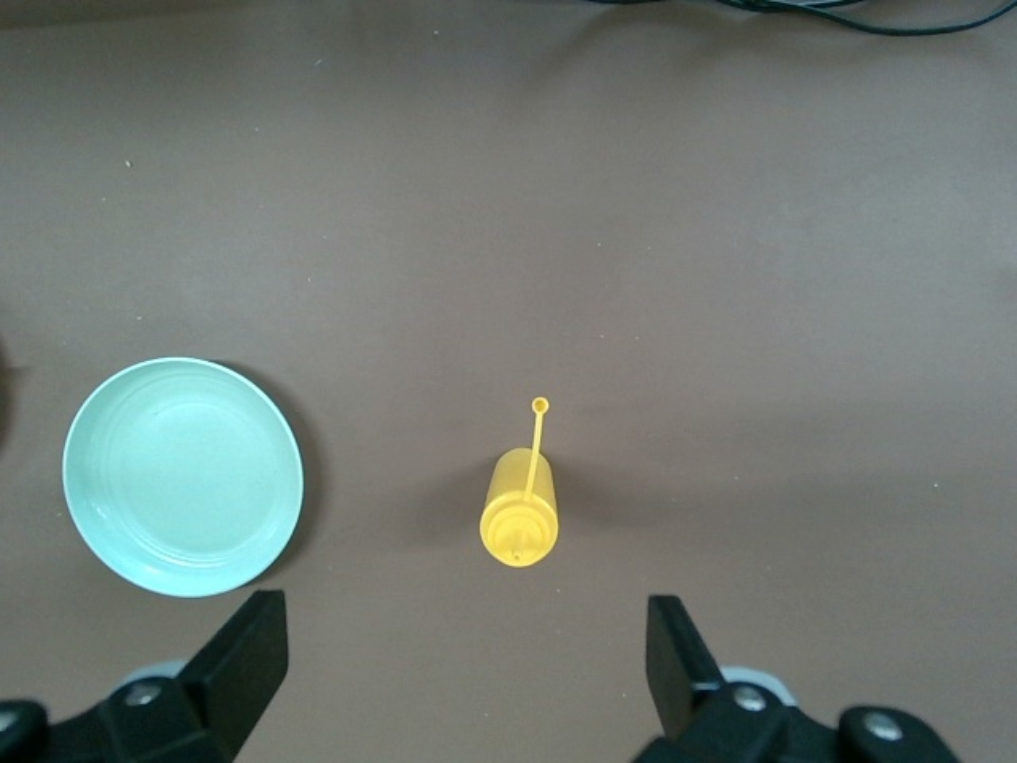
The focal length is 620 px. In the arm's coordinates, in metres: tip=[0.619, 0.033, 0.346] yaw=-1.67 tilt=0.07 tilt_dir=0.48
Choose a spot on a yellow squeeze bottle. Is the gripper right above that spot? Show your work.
Yellow squeeze bottle: pixel (520, 509)
Going straight down, the gripper lands at: (511, 432)
Gap right in the image ≈ 0.010 m
Gap up in the image ≈ -0.026 m
Image right, in the arm's axes = (cos(yaw), sin(yaw)) = (cos(-1.67), sin(-1.67)) = (-0.099, -0.995)
Image up, in the arm's axes = (-sin(yaw), cos(yaw)) = (0.995, -0.099)
Move = gap right × image right + gap up × image up = 0.010 × (-0.099, -0.995) + (-0.026) × (0.995, -0.099) = (-0.027, -0.007) m
New position = tip + move = (0.619, 0.033) + (-0.027, -0.007) = (0.592, 0.026) m
Distance to move = √((-0.027)² + (-0.007)²) = 0.028 m
Lined up (within 0.02 m)? 0.028 ≥ 0.02, so no
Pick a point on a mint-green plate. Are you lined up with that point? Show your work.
Mint-green plate: pixel (181, 460)
Going straight down, the gripper lands at: (511, 432)
Gap right in the image ≈ -0.278 m
Gap up in the image ≈ -0.022 m
Image right, in the arm's axes = (cos(yaw), sin(yaw)) = (cos(-1.67), sin(-1.67)) = (-0.099, -0.995)
Image up, in the arm's axes = (-sin(yaw), cos(yaw)) = (0.995, -0.099)
Move = gap right × image right + gap up × image up = -0.278 × (-0.099, -0.995) + (-0.022) × (0.995, -0.099) = (0.006, 0.279) m
New position = tip + move = (0.619, 0.033) + (0.006, 0.279) = (0.625, 0.312) m
Distance to move = √(0.006² + 0.279²) = 0.279 m
Lined up (within 0.02 m)? 0.279 ≥ 0.02, so no
